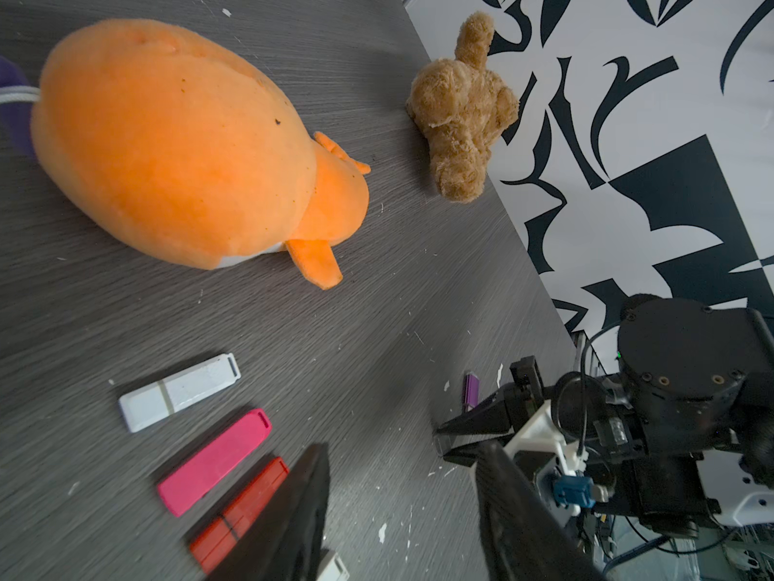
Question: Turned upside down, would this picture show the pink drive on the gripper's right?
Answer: Yes

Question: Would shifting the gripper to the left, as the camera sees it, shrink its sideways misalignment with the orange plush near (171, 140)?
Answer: Yes

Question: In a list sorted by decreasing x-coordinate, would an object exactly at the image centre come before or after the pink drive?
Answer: Before

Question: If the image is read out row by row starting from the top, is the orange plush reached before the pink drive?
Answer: Yes

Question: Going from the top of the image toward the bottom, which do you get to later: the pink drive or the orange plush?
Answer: The pink drive

